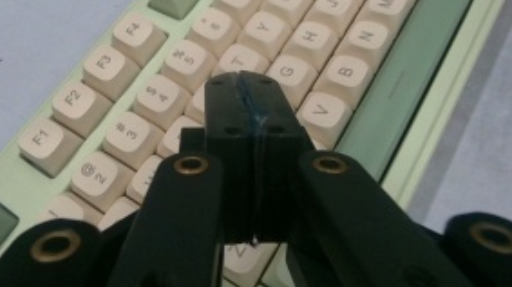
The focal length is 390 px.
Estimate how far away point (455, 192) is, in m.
0.147
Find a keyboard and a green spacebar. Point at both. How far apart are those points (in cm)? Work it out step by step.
Keyboard: at (342, 4), depth ≈ 15.9 cm
Green spacebar: at (380, 120), depth ≈ 13.6 cm
Difference across the image ≈ 4.8 cm
Depth difference = 15.9 - 13.6 = 2.3 cm
Total distance = √(difference across the image² + depth difference²) = √(4.8² + 2.3²) = 5.3 cm
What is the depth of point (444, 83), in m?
0.146
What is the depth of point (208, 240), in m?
0.060
